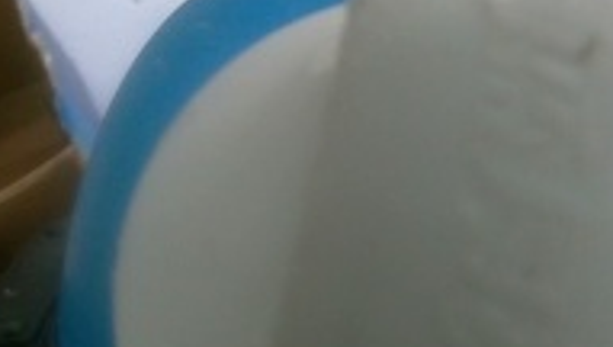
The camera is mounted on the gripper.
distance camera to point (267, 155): 0.06 m
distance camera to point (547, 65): 0.06 m
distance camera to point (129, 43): 0.47 m
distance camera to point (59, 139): 0.44 m
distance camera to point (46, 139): 0.44 m
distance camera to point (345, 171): 0.06 m
